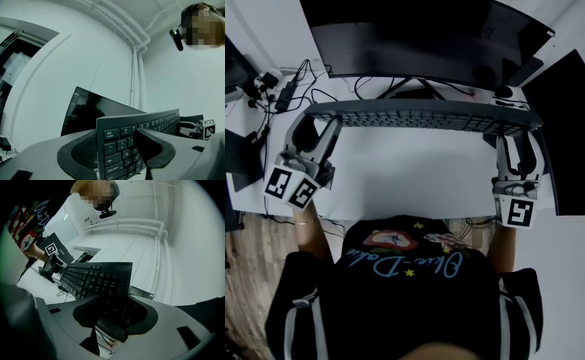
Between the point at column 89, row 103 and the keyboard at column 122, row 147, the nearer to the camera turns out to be the keyboard at column 122, row 147.
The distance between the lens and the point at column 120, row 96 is 77.9 cm.
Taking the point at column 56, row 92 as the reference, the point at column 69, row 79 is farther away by 8.4 cm.
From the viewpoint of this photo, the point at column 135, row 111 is 46.8 cm away.
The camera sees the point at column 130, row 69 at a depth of 110.8 cm.
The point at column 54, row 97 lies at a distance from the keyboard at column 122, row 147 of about 53.6 cm.
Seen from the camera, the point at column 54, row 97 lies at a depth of 40.1 cm.
